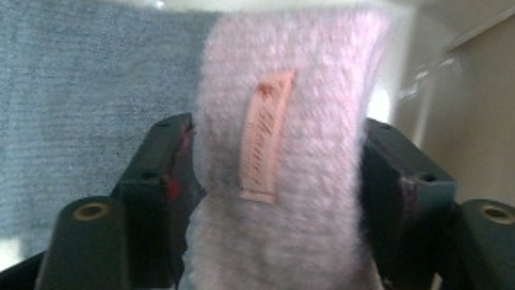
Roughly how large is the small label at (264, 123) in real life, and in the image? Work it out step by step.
Real span ≈ 3.0 cm
Edge pixels: (252, 200), (273, 73)
Span in the image = √((273 - 252)² + (200 - 73)²) = 129 px
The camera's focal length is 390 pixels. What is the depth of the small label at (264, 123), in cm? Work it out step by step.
Depth = focal length · real span / span in the image = 390 · 3.0 / 129 = 9.1 cm
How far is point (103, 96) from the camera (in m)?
0.14
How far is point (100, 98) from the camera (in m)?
0.14
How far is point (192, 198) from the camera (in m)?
0.09
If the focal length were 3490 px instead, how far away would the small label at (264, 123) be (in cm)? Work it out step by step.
Depth = focal length · real span / span in the image = 3490 · 3.0 / 129 = 81.2 cm
